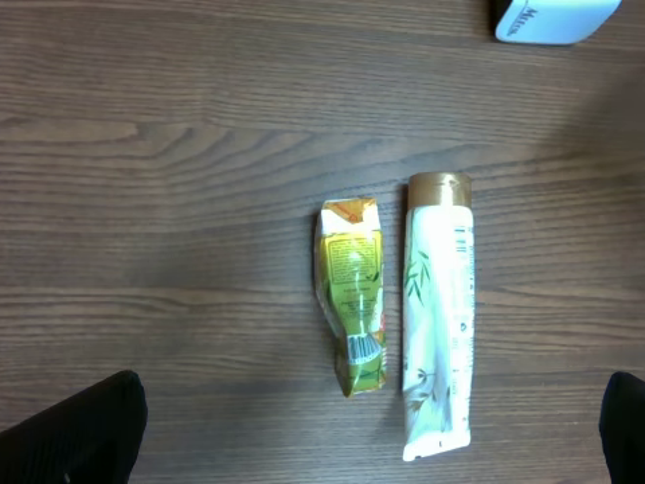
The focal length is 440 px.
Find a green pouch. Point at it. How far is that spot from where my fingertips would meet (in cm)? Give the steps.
Where the fingertips would meet: at (364, 398), depth: about 9.5 cm
Green pouch: at (354, 291), depth: about 28.6 cm
Ahead = object depth - fingertip depth = 28.6 - 9.5 = 19.1 cm
Right of the fingertips: about -0.9 cm
Down from the fingertips: about -0.3 cm
Straight-line distance = sqrt(ahead^2 + right^2 + down^2) = sqrt(19.1^2 + (-0.9)^2 + (-0.3)^2) = 19.1 cm
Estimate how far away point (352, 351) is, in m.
0.281
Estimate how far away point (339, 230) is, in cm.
28.9
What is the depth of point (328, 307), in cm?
29.9
